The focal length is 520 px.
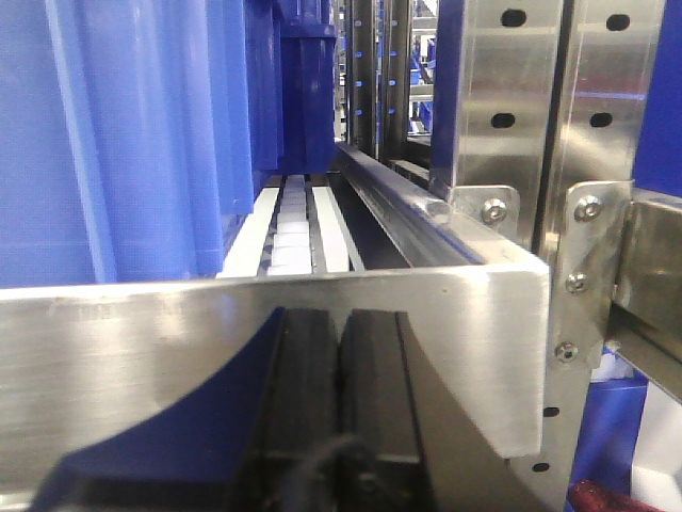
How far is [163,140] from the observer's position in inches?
6.36

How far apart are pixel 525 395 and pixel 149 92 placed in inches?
6.29

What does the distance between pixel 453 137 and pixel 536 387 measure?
134mm

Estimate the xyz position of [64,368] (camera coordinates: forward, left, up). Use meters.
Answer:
(0.167, 0.083, -0.043)

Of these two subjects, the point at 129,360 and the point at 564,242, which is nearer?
the point at 129,360

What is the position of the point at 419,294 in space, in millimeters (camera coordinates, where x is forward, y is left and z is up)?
(165, -28, -20)

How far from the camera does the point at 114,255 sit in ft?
0.576

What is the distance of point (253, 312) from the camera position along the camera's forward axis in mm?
158

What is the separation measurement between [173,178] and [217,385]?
3.97 inches

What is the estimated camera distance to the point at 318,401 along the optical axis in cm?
8.0

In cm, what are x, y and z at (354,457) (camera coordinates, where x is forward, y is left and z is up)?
(6.8, -0.3, -2.9)

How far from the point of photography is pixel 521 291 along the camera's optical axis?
0.177m

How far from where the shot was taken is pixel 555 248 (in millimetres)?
308

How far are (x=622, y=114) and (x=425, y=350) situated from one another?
0.178 metres

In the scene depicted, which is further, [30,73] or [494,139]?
[494,139]

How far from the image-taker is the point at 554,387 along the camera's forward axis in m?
0.350

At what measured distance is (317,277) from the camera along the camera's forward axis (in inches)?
6.37

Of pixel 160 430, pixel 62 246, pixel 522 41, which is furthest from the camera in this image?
pixel 522 41

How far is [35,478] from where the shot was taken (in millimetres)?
175

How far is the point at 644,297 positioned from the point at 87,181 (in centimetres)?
29.5

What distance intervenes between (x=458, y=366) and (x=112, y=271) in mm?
121

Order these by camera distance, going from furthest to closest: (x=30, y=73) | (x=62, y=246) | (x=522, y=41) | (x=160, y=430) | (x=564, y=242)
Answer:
(x=564, y=242) → (x=522, y=41) → (x=62, y=246) → (x=30, y=73) → (x=160, y=430)

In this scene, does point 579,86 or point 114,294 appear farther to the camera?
point 579,86
